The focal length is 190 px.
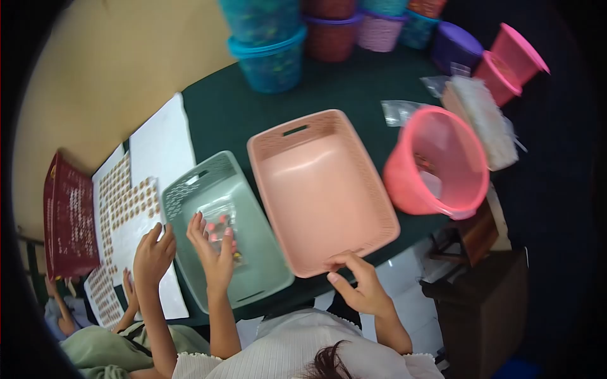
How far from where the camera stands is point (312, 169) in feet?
1.52

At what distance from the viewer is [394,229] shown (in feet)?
1.14

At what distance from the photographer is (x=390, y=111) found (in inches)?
19.57

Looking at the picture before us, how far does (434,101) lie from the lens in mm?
560

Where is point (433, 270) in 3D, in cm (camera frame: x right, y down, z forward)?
(86.1, 60.3, 103.6)

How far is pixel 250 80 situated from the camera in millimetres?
494

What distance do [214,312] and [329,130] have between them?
18.30 inches

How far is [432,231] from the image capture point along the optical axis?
1063mm

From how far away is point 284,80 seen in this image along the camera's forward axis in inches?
19.48

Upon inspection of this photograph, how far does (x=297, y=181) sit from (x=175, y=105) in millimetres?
553

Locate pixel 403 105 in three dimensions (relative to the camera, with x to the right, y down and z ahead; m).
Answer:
(0.289, -0.239, 0.506)

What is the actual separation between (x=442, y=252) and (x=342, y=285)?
123.1cm

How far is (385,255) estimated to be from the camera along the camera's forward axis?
39.8 centimetres

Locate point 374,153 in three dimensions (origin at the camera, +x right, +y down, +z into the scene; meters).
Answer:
(0.231, -0.106, 0.648)

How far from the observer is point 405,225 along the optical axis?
41.6cm

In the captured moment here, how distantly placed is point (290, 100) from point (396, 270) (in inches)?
48.04
